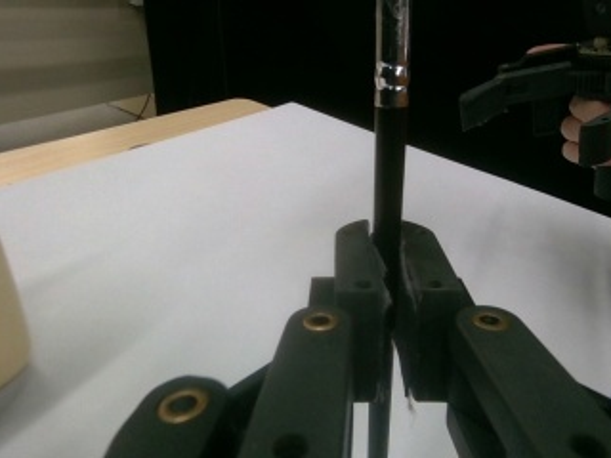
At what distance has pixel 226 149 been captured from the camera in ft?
1.576

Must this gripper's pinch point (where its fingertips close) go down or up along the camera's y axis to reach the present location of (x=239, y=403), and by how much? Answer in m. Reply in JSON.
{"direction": "down", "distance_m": 0.019}

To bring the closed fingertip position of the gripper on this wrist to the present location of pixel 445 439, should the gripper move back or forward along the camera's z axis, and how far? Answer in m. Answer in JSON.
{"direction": "forward", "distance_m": 0.106}

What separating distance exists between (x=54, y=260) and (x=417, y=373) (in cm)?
29.1

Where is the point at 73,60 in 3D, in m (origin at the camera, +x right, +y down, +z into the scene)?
(-0.781, -0.574, 1.470)

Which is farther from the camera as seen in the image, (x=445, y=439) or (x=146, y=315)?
(x=146, y=315)

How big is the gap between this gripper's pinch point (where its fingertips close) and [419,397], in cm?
4.2

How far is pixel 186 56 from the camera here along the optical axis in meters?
1.327

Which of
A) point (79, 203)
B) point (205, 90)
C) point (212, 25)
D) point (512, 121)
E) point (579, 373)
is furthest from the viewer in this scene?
point (205, 90)

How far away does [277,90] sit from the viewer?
131.9 cm

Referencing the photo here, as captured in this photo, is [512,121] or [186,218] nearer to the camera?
[186,218]

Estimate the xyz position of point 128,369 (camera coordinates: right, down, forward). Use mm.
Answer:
(-96, 77, 234)

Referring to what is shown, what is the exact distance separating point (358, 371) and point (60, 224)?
32.2 cm

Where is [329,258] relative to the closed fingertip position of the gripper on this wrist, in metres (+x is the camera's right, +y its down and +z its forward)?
(0.000, 0.017, 0.226)

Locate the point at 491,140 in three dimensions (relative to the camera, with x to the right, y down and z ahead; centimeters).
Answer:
(43.1, -20.6, 92.0)

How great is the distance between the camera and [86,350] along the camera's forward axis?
0.242 metres

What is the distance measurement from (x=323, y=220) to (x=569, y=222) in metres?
0.288

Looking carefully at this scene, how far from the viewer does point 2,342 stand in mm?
202

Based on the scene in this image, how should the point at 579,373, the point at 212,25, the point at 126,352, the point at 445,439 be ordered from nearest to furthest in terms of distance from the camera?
the point at 445,439 → the point at 126,352 → the point at 579,373 → the point at 212,25

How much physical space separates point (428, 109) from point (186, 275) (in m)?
0.854

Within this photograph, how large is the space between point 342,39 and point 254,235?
902mm

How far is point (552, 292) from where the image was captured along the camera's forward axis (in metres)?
0.334

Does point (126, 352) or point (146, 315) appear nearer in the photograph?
point (126, 352)

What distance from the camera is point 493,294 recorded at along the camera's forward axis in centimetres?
32.5

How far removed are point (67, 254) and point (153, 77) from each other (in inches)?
44.86

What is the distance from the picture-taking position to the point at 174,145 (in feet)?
1.543

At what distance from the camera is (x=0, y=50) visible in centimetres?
129.1
